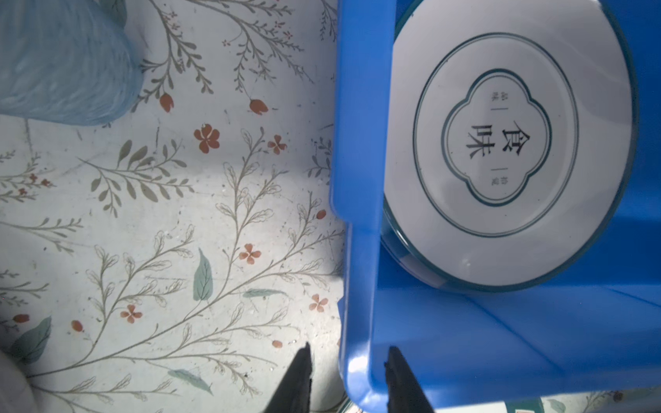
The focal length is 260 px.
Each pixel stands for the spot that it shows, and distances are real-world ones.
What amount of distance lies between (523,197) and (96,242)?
0.294 m

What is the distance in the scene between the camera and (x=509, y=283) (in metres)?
0.169

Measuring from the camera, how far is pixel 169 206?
185 millimetres

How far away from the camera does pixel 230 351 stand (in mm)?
198

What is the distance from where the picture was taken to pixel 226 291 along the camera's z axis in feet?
0.637

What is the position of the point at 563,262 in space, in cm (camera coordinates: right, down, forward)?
(16.2, 3.6, 17.2)

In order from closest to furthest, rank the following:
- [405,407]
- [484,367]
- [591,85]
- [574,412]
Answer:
[405,407] → [484,367] → [591,85] → [574,412]

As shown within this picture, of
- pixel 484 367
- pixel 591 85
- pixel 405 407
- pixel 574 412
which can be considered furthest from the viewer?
pixel 574 412

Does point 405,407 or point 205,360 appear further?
point 205,360

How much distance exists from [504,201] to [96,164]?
27.5 centimetres

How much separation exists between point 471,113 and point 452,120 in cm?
1.4

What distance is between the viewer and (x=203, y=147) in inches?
7.23

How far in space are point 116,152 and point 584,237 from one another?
0.321m

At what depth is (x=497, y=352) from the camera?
131mm

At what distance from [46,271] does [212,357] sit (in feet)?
0.383

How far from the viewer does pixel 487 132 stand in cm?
17.6

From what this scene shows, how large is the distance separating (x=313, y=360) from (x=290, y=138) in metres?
0.160

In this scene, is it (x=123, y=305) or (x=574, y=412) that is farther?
(x=574, y=412)

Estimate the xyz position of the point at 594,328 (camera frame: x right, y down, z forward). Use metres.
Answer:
(0.166, 0.072, 0.153)

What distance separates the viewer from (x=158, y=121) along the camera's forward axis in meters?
0.179

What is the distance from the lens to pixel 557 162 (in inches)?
7.16

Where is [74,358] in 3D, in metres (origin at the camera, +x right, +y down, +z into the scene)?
(-0.173, 0.096, 0.187)

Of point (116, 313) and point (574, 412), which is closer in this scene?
point (116, 313)
